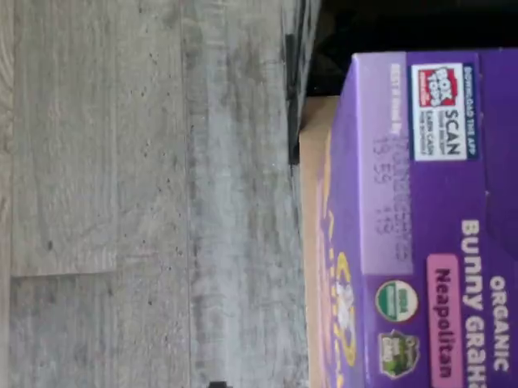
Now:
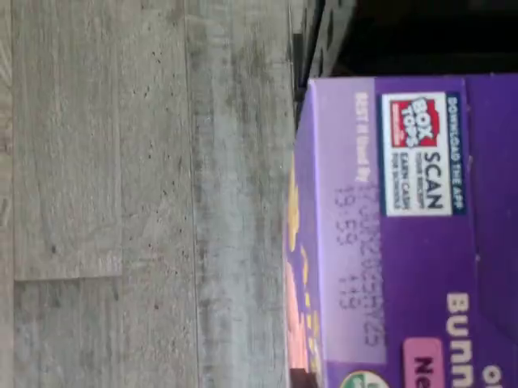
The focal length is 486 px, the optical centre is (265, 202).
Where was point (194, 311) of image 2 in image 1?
[187, 307]
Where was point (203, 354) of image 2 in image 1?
[195, 349]
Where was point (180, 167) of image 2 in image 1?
[176, 165]
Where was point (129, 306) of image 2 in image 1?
[122, 301]
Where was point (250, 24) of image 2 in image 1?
[245, 26]
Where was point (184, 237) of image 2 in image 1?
[178, 233]
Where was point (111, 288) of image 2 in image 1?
[105, 284]
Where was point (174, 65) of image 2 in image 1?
[170, 66]
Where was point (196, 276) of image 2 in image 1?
[189, 272]
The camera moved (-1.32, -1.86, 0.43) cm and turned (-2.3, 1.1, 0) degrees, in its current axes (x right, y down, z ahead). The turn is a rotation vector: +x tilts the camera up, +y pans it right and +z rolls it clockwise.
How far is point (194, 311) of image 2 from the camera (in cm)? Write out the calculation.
Match in image 1: (187, 307)
Lens distortion: small
Without the rotation = (187, 307) rotated by (2.3, -1.1, 0) degrees = (178, 287)
Shift in y = 287 - 311 = -24 px
Pixels from centre = 287 - 202 = 85 px
Depth = (focal length × move down - pixels from centre × move ahead) / shift = (486 × (-1.86) - 85 × 0.43) / (-24) = (-903.96 - 36.55) / (-24) = -940.51 / (-24) = 39.2 cm
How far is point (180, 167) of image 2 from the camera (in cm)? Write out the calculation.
Match in image 1: (176, 165)
Lens distortion: small
Without the rotation = (176, 165) rotated by (2.3, -1.1, 0) degrees = (166, 145)
Shift in y = 145 - 167 = -22 px
Pixels from centre = 145 - 202 = -57 px
Depth = (focal length × move down - pixels from centre × move ahead) / shift = (486 × (-1.86) - (-57) × 0.43) / (-22) = (-903.96 - (-24.51)) / (-22) = -879.45 / (-22) = 40.0 cm
